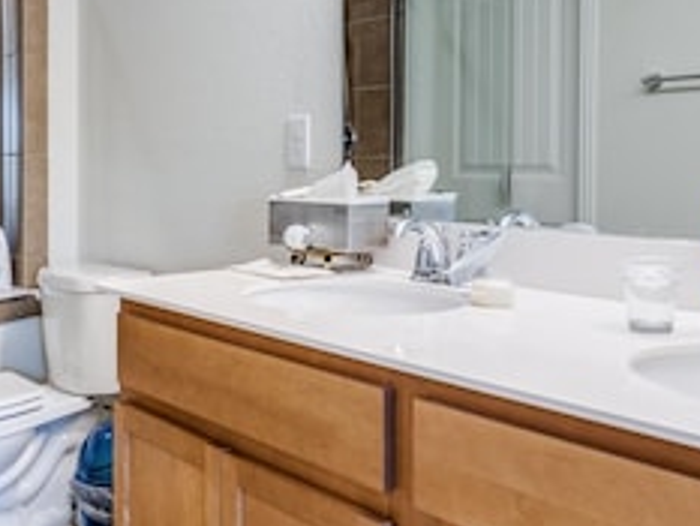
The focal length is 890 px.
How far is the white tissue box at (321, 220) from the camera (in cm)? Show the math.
Edge pixels: (267, 224), (390, 224)
Physical size ≈ 25.3 cm
Size in pixels = 390 - 267 = 123 px
Depth = focal length × physical size / size in pixels = 890 × 25.3 / 123 = 183.1 cm
